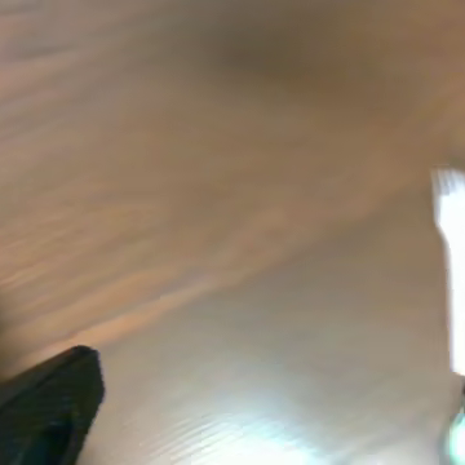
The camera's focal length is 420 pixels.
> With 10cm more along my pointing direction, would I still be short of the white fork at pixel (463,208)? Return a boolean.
True
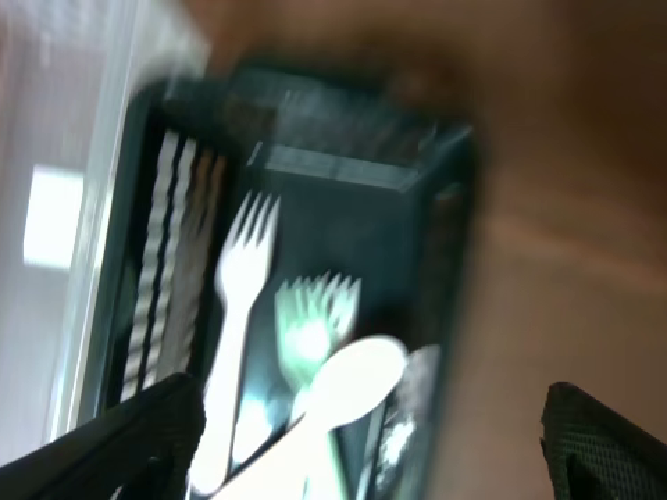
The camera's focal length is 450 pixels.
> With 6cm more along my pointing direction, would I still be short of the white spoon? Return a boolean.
True
